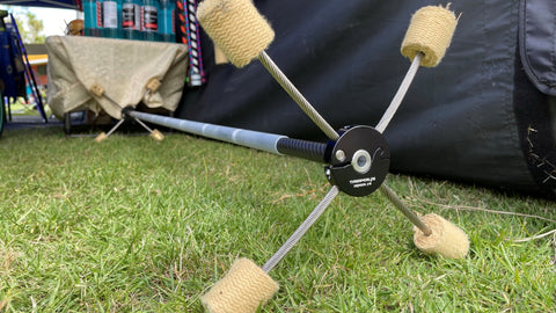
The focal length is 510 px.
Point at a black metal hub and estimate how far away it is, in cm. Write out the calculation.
Position in the image: (359, 161)
Endpoints: (349, 194), (370, 126)
Size in the image = √((370 - 349)² + (194 - 126)²) = 71 px
Real size ≈ 7.8 cm
Distance from the camera = focal length × real size / size in the image = 510 × 7.8 / 71 = 56.0 cm
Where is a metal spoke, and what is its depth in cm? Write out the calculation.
Position in the image: (301, 230)
Endpoints: (264, 270), (337, 188)
Size in the image = √((337 - 264)² + (270 - 188)²) = 110 px
Real size ≈ 12.4 cm
Distance from the camera = focal length × real size / size in the image = 510 × 12.4 / 110 = 57.5 cm
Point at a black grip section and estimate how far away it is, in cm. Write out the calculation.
Position in the image: (302, 150)
Endpoints: (276, 143), (324, 154)
Size in the image = √((324 - 276)² + (154 - 143)²) = 49 px
Real size ≈ 5.9 cm
Distance from the camera = focal length × real size / size in the image = 510 × 5.9 / 49 = 61.4 cm
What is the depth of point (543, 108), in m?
0.815
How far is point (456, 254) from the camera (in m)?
0.654
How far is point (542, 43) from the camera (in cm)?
77.1
